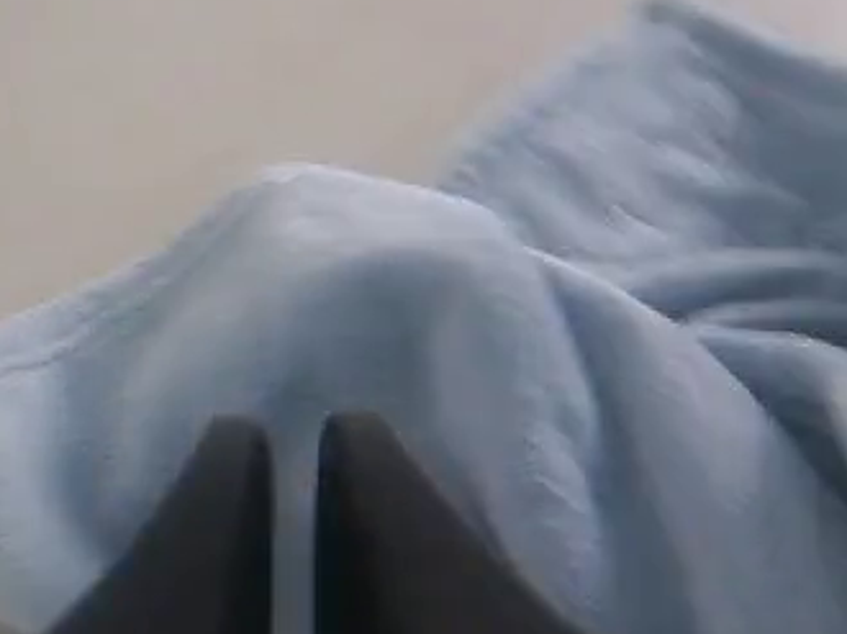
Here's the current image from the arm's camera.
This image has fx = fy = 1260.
[INFO] the towel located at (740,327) lateral side relative to the gripper: Right
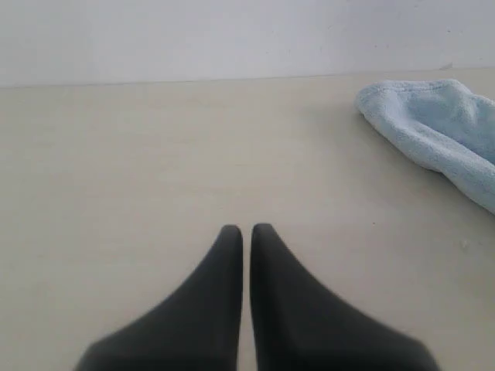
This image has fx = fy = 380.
[INFO] the towel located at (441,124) lateral side relative to the gripper: Right
